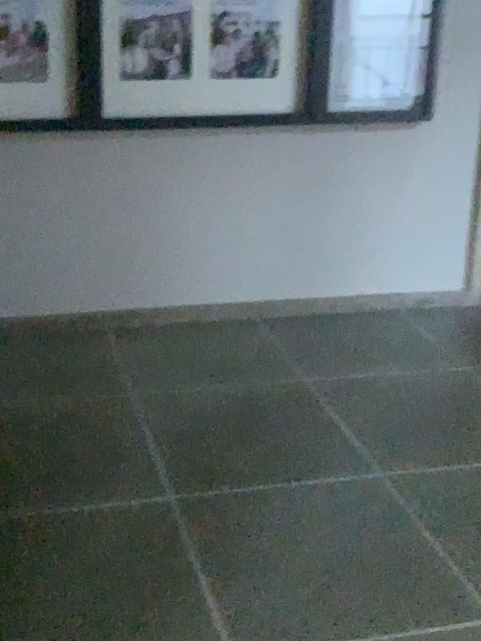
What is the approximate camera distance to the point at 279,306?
439 cm

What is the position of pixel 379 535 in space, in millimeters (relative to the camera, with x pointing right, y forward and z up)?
(390, 2834, -607)

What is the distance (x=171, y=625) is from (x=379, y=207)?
243 centimetres

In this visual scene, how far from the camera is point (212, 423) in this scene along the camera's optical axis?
11.2 feet

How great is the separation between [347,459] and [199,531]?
640 mm

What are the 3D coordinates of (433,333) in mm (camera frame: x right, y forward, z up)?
(833, 4254, -53)

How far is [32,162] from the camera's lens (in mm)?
3853

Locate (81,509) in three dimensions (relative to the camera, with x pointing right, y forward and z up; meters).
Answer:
(-0.47, 2.87, -0.55)

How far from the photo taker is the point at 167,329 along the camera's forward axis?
4163mm

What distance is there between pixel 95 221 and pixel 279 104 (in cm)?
93

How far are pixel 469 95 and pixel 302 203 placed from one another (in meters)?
0.89

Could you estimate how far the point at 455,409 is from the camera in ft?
11.7

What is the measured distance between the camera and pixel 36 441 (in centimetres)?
323

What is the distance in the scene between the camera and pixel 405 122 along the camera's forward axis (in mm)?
4232

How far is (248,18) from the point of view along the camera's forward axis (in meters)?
3.87

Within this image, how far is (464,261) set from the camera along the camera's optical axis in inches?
179
